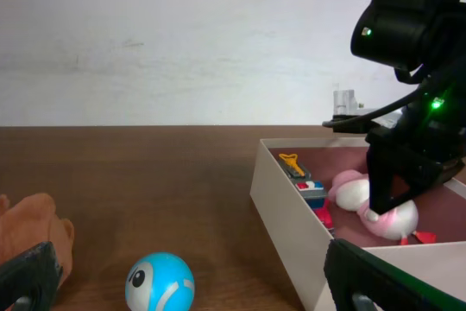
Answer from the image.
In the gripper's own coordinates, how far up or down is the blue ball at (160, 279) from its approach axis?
down by 0.111 meters
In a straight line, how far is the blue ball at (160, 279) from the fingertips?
0.142 meters
